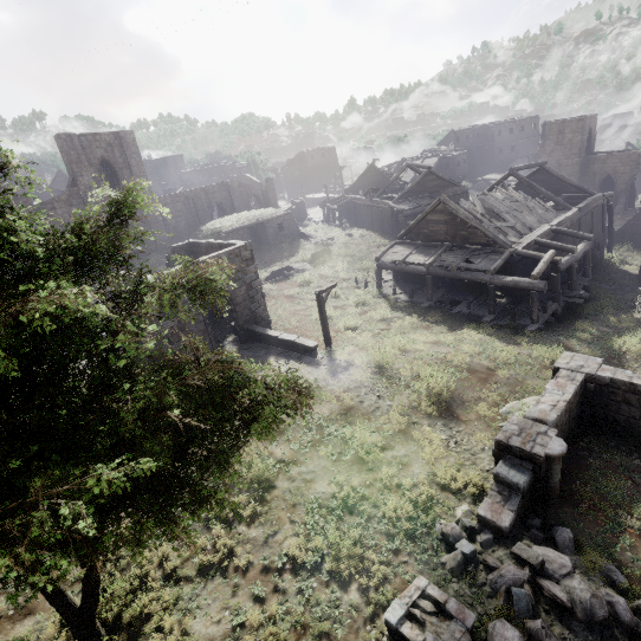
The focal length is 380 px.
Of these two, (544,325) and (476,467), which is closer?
(476,467)

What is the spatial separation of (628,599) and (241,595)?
29.0 feet

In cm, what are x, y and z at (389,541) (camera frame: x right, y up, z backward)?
(185, -582, -1021)

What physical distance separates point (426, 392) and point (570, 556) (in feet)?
23.2

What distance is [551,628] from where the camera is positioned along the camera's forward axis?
7957mm

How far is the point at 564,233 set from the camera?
76.4 ft

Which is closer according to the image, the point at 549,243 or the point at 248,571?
the point at 248,571

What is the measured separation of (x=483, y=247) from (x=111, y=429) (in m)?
22.7

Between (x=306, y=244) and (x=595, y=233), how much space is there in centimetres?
2471

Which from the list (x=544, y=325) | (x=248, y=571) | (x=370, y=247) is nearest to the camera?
(x=248, y=571)

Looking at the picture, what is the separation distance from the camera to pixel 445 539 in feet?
32.9

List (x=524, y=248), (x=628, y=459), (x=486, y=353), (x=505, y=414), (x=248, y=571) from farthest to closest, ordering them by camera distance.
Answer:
(x=524, y=248) → (x=486, y=353) → (x=505, y=414) → (x=628, y=459) → (x=248, y=571)

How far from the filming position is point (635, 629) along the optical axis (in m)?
7.89

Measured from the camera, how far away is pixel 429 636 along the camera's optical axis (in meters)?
7.71

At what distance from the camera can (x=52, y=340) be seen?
5.15 meters

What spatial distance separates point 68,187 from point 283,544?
33.8 meters

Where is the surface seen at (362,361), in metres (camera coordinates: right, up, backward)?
(1.98, -1.86, -17.67)

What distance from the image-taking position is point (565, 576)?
858cm

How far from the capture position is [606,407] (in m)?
13.1

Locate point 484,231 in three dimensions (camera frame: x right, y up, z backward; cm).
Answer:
(1005, 551, -2261)

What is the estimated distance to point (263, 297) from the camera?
72.0 feet

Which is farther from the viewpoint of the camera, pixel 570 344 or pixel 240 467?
pixel 570 344

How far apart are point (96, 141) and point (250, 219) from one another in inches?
556
